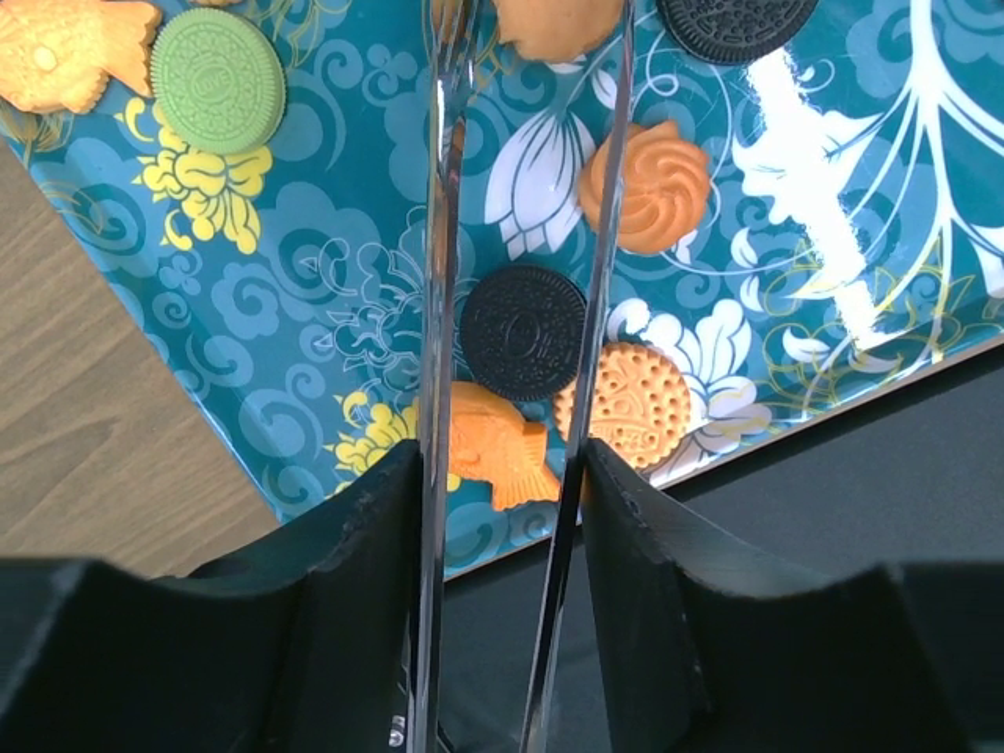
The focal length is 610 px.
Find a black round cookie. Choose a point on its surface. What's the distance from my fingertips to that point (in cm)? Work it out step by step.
Where the fingertips would meet: pixel (499, 454), depth: about 14.9 cm
Black round cookie: pixel (524, 312), depth: about 20.4 cm
Ahead = object depth - fingertip depth = 20.4 - 14.9 = 5.5 cm
Right of the fingertips: about 0.8 cm
Down from the fingertips: about -4.0 cm
Total distance = sqrt(ahead^2 + right^2 + down^2) = sqrt(5.5^2 + 0.8^2 + (-4.0)^2) = 6.8 cm
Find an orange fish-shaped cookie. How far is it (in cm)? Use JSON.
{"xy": [496, 447], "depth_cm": 22.2}
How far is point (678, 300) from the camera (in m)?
0.21
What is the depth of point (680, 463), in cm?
22.3
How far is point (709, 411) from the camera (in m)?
0.23
